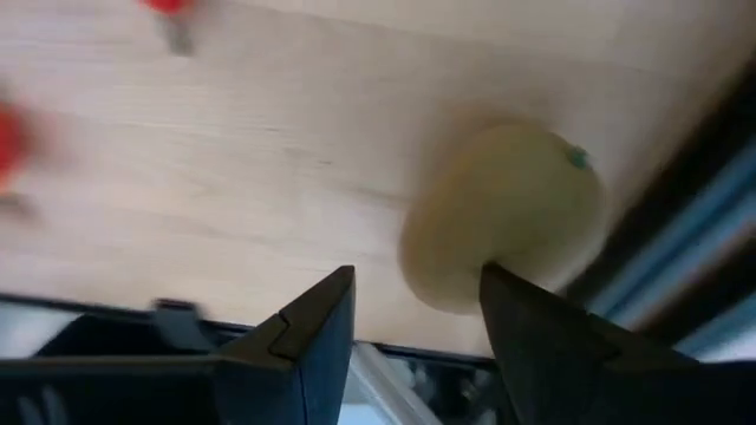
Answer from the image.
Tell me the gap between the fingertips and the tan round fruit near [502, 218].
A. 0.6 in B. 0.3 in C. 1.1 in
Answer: C. 1.1 in
